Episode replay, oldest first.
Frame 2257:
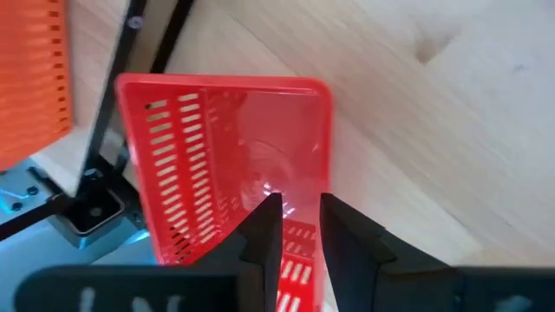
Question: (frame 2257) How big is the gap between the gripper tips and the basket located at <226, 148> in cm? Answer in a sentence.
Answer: Distance is 10 centimeters.

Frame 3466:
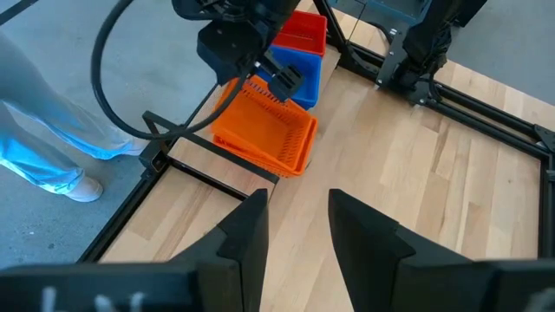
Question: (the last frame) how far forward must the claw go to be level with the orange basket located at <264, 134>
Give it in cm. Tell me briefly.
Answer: The orange basket located at <264, 134>: 39 centimeters.

